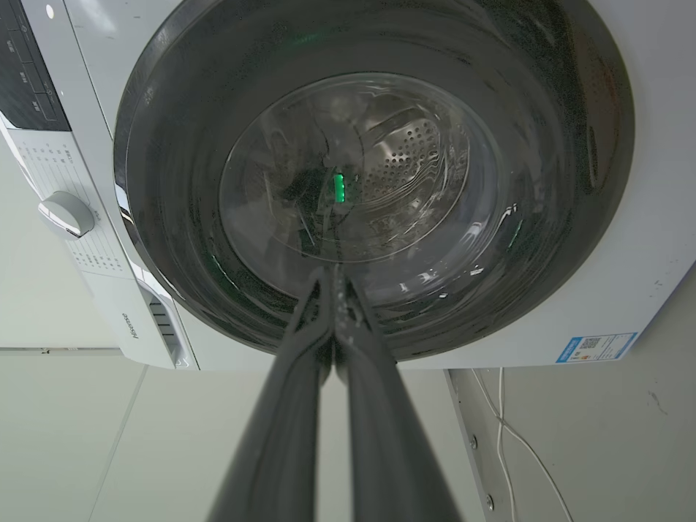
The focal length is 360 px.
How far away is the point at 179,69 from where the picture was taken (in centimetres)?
27.7

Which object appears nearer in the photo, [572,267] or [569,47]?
[569,47]

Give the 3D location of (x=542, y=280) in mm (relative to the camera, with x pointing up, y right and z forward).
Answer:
(-22, 225, 428)

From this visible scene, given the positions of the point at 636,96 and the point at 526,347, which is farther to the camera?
the point at 526,347

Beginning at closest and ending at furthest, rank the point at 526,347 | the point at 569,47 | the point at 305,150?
the point at 569,47 → the point at 305,150 → the point at 526,347

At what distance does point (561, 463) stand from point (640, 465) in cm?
25.9

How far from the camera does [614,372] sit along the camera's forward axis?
68.4 cm

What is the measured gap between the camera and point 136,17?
0.296 meters

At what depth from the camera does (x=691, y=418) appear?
529mm

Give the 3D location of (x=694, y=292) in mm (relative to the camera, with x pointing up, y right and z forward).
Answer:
(-46, 500, 525)

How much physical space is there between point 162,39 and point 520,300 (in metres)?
0.458

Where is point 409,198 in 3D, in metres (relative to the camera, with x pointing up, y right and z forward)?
(0.079, 0.077, 0.457)

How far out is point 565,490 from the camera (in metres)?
0.836

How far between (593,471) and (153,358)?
0.886 meters

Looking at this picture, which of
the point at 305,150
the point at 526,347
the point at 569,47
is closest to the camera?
the point at 569,47

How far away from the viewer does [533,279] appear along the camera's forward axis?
0.429 meters

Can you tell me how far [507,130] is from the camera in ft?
1.094

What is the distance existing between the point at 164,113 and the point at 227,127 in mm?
54

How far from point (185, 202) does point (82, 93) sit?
5.94 inches

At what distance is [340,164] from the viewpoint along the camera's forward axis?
42.0 cm

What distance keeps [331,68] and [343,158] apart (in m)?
0.134

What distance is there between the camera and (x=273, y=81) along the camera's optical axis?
0.957 ft

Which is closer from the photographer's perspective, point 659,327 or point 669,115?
point 669,115
